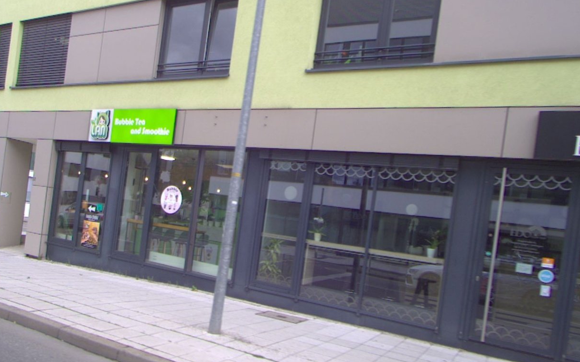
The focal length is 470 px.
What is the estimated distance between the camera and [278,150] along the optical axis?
30.4ft

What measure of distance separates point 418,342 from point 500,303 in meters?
2.68

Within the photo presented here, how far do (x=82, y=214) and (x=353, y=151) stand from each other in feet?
24.1

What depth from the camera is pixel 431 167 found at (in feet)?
26.3

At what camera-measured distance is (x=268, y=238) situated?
1032cm

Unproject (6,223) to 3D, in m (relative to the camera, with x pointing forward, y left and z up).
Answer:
(13.20, 8.42, -1.18)

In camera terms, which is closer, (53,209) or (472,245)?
(472,245)

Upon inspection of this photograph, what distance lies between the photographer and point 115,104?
11.3 metres

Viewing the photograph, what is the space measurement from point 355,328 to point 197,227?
4100 mm

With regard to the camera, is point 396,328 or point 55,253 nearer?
point 396,328

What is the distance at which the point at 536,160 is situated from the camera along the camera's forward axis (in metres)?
7.50

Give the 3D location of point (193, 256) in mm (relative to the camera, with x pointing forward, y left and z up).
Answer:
(10024, 2109, -1573)

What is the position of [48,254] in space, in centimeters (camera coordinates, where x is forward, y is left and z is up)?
(1213, 658, -191)

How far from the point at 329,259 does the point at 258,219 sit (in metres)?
4.97

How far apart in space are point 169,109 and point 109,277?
152 inches

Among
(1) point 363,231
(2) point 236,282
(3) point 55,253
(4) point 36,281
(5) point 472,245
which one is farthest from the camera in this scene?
(1) point 363,231

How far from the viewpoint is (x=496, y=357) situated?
7.31 m

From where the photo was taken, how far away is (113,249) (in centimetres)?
1109

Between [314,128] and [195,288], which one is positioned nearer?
[314,128]

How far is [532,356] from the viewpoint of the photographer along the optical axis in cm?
714

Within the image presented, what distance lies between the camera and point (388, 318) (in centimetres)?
805

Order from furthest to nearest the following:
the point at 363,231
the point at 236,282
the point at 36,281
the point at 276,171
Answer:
the point at 363,231, the point at 276,171, the point at 236,282, the point at 36,281

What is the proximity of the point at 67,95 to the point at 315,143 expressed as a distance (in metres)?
7.28
